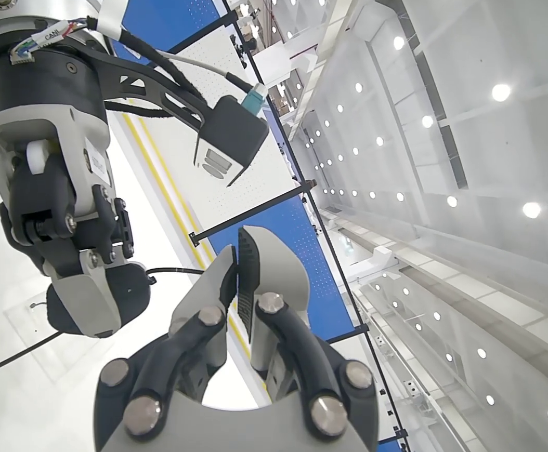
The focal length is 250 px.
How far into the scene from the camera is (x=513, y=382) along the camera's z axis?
4.21 m

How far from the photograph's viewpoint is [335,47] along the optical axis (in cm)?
535.8

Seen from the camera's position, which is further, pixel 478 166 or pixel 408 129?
pixel 408 129

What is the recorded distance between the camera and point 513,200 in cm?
383.4

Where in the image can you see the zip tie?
(175, 270)

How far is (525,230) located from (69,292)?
17.493 ft

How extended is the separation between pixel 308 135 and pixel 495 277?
19.967ft

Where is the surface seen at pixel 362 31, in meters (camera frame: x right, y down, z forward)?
(1.659, -3.610, 4.792)

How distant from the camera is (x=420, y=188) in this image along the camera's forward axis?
561.7 cm

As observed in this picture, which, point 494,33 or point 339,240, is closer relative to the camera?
point 494,33

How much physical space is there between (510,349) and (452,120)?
3696 millimetres

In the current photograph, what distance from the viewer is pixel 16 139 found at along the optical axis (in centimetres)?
12.8

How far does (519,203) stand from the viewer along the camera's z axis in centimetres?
376.8

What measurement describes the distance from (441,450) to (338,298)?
5429mm

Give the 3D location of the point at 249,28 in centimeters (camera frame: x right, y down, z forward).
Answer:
(-60.5, -484.9, 615.1)

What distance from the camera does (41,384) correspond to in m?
0.21

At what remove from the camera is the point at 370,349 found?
244.5cm
